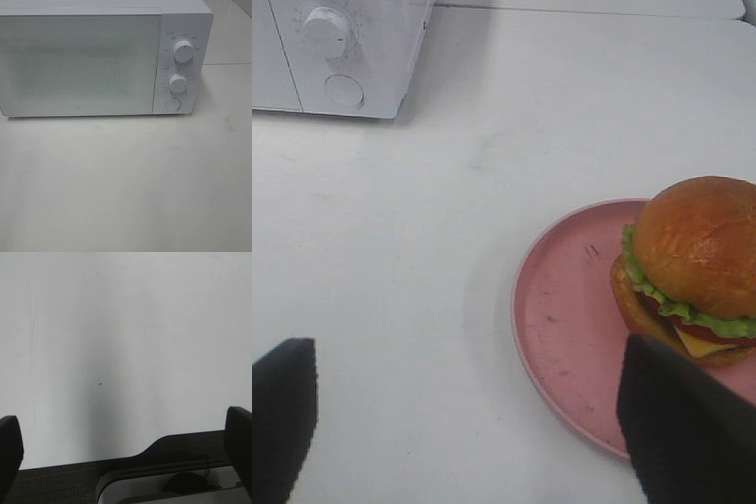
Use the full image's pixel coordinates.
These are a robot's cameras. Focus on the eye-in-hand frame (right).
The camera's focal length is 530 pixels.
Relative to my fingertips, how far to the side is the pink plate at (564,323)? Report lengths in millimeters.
74 mm right

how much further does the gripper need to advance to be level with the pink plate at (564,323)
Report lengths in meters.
about 0.233 m

